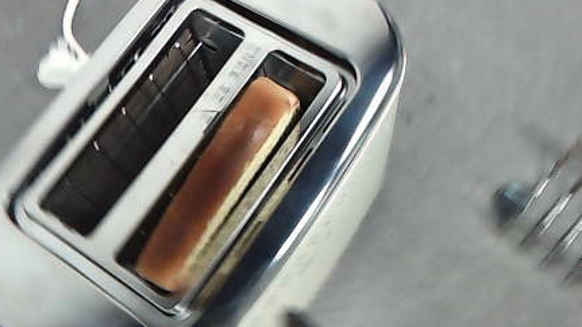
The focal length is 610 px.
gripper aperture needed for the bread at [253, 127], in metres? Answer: 0.027 metres
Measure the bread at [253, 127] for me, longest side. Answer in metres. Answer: 0.109 metres
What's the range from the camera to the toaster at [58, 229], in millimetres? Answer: 303 millimetres
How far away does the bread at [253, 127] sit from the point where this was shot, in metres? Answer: 0.273 metres
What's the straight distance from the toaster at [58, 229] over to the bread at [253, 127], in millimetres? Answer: 111 millimetres
